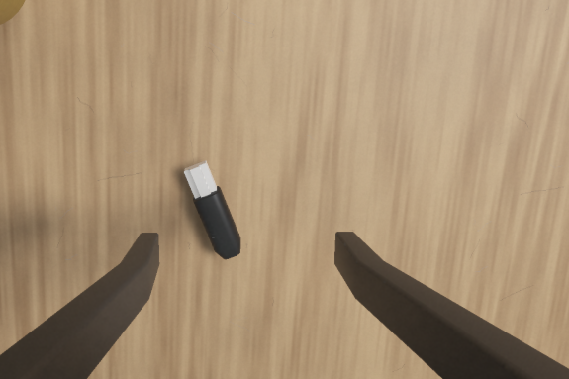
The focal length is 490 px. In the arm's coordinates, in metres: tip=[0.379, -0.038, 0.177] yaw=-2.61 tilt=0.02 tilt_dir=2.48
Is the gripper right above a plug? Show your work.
Plug: pixel (214, 211)
Going straight down, the gripper lands at: (235, 184)
Error right in the picture: about -0.011 m
Error up in the picture: about -0.010 m
Picture right, in the arm's axes = (cos(yaw), sin(yaw)) = (cos(-2.61), sin(-2.61)) = (-0.862, -0.507)
Picture up, in the arm's axes = (-sin(yaw), cos(yaw)) = (0.507, -0.862)
Move = error right * picture right + error up * picture up = -0.011 * (-0.862, -0.507) + (-0.010) * (0.507, -0.862) = (0.004, 0.014) m
New position = tip + move = (0.379, -0.038) + (0.004, 0.014) = (0.383, -0.024) m
Distance to move = sqrt(0.004^2 + 0.014^2) = 0.015 m
Lined up (within 0.02 m)? 0.015 < 0.02, so yes
